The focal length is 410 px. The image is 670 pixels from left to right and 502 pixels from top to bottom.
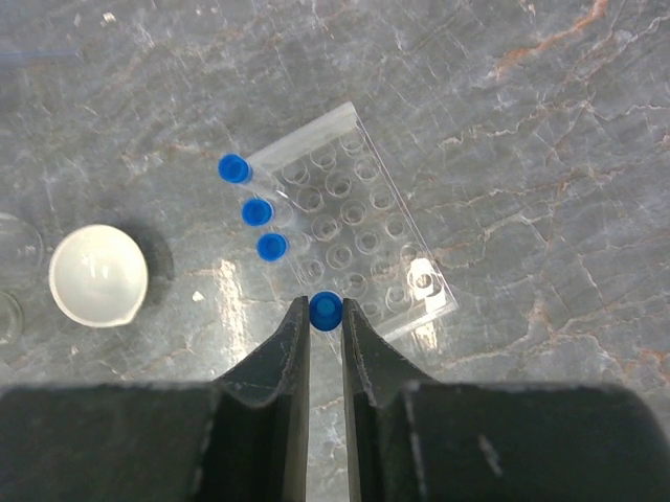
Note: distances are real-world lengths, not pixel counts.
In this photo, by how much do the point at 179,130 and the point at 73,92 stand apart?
82mm

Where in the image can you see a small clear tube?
[326, 313]

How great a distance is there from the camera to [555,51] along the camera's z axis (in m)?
0.26

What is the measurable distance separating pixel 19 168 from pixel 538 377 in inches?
14.98

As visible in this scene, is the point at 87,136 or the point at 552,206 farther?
the point at 87,136

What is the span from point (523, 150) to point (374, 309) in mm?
139

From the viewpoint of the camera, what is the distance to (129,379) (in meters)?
0.28

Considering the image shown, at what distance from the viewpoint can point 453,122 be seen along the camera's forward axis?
262 millimetres

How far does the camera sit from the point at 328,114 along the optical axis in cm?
26.8

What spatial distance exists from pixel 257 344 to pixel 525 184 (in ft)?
0.67

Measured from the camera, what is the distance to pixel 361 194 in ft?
0.88

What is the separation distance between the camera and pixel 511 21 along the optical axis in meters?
0.26

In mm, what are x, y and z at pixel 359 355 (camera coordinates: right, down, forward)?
(6, 24, 93)

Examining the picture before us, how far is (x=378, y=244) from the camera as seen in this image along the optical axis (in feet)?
0.87

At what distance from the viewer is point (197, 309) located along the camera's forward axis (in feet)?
0.91

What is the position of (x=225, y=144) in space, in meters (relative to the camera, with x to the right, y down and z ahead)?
(-0.072, -0.072, 0.274)
